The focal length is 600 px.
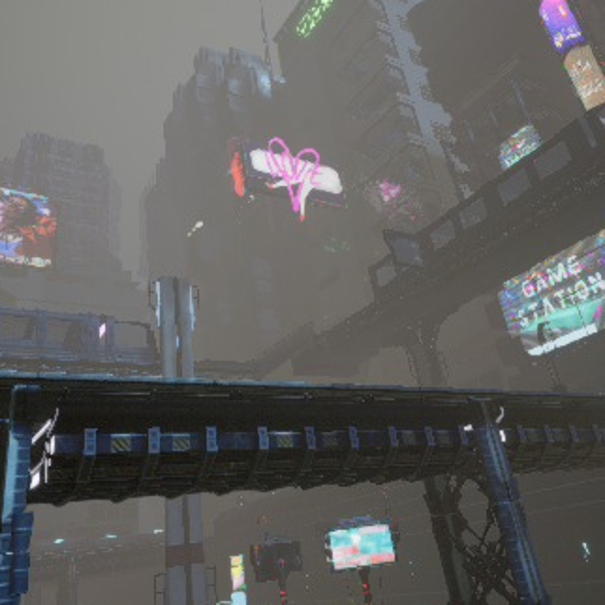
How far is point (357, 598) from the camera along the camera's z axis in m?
42.9

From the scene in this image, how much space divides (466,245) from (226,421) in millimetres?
27172

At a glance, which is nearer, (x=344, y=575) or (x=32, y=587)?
(x=344, y=575)

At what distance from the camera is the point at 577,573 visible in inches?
1186

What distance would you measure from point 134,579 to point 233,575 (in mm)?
30041

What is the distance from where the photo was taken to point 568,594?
99.2 feet

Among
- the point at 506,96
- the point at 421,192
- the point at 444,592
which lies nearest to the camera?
the point at 444,592

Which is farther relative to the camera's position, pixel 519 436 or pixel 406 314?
pixel 406 314

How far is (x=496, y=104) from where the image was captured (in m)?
51.2

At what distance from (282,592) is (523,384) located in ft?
81.8

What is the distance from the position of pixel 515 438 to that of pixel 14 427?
14525 mm

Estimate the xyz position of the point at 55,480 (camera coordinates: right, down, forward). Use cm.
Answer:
(-496, 348, 1238)

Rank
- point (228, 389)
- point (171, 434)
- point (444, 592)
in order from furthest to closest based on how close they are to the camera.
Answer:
point (444, 592)
point (228, 389)
point (171, 434)

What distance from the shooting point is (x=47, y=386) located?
12591mm

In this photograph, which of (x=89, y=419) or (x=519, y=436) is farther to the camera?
(x=519, y=436)

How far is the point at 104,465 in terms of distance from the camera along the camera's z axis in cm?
1279

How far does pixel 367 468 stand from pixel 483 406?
15.7 ft

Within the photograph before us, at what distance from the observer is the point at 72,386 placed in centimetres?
1282

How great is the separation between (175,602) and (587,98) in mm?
50434

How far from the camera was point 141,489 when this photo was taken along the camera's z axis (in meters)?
13.5

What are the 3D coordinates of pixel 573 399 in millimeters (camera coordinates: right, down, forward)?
(9580, 3285, 21984)

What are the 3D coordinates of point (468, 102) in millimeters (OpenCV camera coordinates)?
(15274, -18586, 53947)

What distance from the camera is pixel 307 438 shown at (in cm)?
1519
